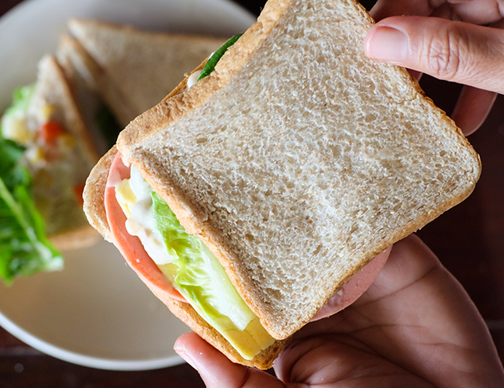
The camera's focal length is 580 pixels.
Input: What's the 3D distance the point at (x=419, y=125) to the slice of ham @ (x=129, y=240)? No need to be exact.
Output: 13 cm
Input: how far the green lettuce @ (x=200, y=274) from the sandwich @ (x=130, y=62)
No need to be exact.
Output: 16 cm
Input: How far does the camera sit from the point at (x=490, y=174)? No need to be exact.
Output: 33 cm
